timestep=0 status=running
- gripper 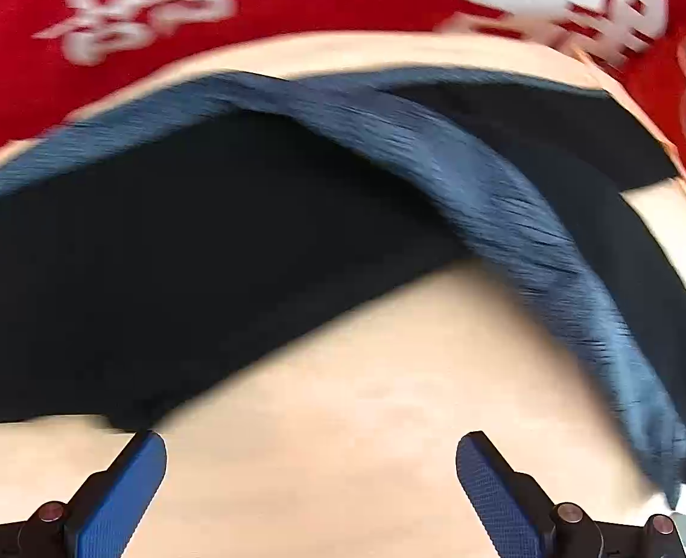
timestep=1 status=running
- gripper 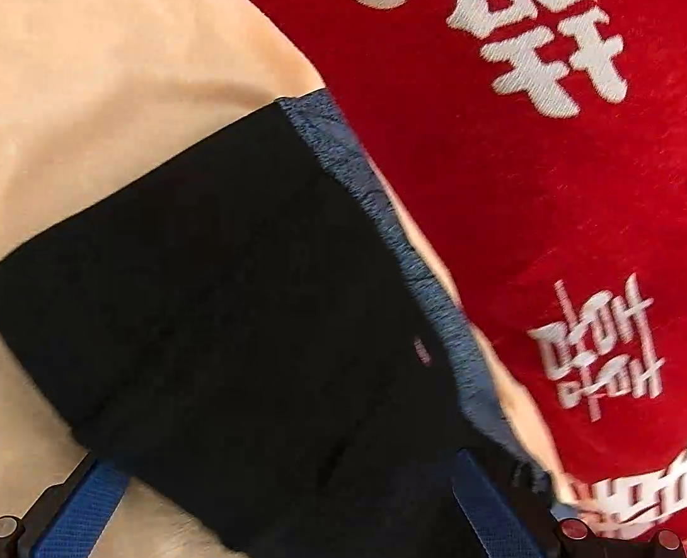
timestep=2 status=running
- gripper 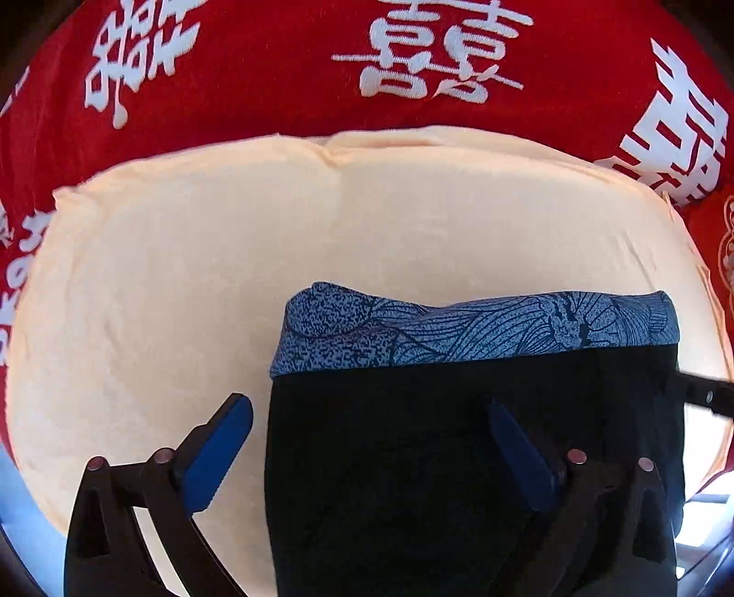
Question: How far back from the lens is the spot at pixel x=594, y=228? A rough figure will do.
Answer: It's about 21 cm away.

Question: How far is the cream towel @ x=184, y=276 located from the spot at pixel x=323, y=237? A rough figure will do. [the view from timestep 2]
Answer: My estimate is 11 cm.

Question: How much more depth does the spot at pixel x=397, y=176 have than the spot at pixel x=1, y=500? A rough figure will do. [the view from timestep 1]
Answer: Just about 25 cm.

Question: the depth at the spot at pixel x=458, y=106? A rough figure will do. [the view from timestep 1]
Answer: Its depth is about 29 cm.

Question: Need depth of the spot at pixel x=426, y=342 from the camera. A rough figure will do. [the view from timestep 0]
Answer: It's roughly 20 cm from the lens.

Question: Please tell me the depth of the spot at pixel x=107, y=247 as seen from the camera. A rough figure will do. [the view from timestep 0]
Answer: Roughly 19 cm.

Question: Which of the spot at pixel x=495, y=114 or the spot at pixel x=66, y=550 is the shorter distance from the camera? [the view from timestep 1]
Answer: The closer one is the spot at pixel x=66, y=550.

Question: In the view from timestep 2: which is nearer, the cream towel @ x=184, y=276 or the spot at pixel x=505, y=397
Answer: The spot at pixel x=505, y=397 is nearer.

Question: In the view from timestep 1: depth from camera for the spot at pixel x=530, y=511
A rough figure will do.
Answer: About 7 cm from the camera.

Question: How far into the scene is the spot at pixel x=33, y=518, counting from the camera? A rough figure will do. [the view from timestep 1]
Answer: Depth: 5 cm.

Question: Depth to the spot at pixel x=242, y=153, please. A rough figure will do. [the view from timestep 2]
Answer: Close to 23 cm.

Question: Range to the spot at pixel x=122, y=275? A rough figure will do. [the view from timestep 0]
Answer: I'd estimate 19 cm.

